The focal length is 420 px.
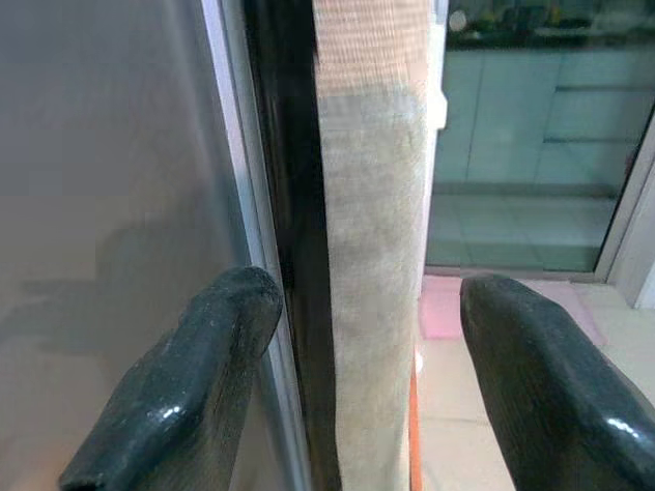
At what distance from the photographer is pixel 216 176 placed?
0.107 meters

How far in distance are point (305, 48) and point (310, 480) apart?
0.150 m

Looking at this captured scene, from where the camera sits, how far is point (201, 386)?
0.198ft

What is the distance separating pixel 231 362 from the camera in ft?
0.229

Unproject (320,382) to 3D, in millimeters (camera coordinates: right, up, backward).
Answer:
(-2, -42, -128)

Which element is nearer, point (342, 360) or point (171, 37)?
point (171, 37)

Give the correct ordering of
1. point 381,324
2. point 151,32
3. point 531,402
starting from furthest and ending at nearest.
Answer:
point 381,324 → point 151,32 → point 531,402

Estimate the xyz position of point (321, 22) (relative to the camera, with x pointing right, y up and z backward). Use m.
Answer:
(-0.001, 0.041, -0.078)

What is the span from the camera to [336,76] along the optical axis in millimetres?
83

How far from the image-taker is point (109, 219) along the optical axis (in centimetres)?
11.5

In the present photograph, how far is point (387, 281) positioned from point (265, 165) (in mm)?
42

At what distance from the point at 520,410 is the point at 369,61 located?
0.071 m

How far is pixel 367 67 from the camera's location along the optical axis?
0.084 m

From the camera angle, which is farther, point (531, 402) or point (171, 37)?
point (171, 37)

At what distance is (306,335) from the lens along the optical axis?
0.385ft

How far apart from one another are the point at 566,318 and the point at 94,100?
10.7cm

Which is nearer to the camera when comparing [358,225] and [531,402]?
[531,402]

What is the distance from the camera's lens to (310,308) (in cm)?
11.0

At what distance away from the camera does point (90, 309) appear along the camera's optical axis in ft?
0.434

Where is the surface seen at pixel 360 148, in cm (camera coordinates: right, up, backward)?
(0.7, 2.1, -9.1)

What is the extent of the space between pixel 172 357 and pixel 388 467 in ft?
0.410

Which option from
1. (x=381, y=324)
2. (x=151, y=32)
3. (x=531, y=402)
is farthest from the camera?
(x=381, y=324)

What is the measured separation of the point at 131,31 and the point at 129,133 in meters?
0.023
